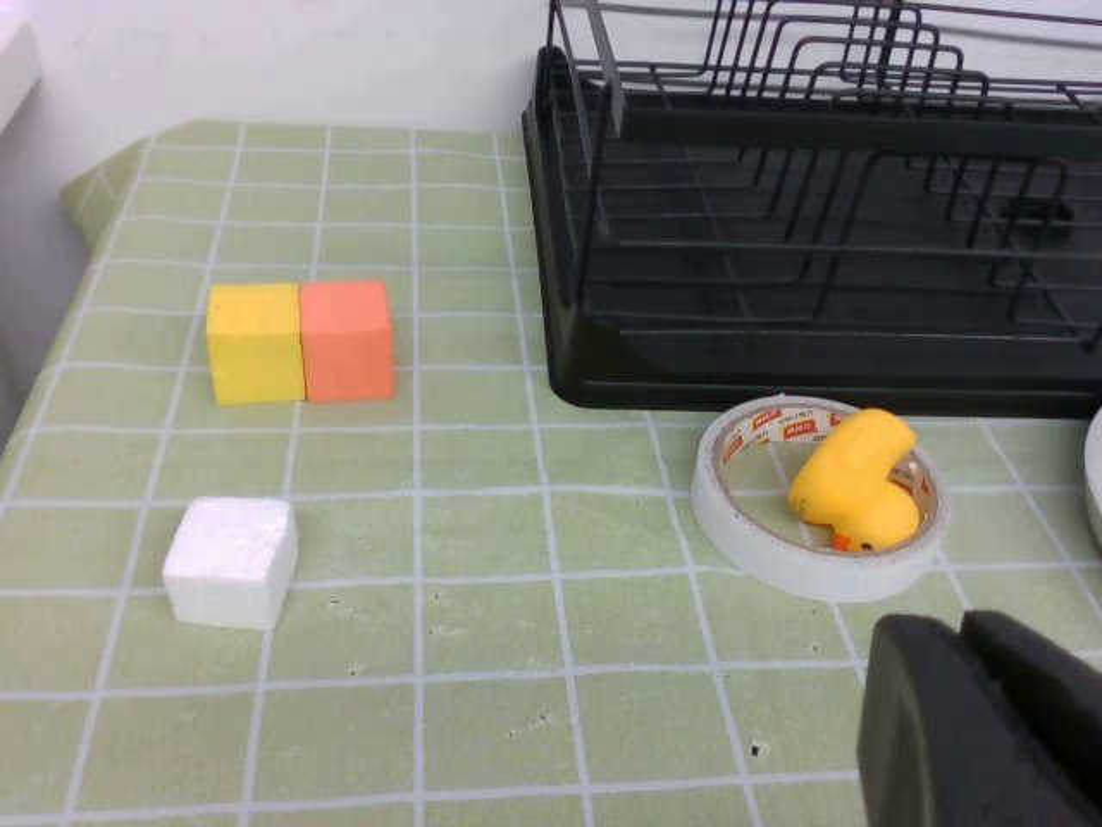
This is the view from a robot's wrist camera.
The breadth of the yellow duck @ <856, 481> is about 0.045 meters.
For the white block @ <233, 559>, the width is 0.044 meters.
The white block @ <233, 559> and the yellow duck @ <856, 481> sit about 0.224 meters from each other.
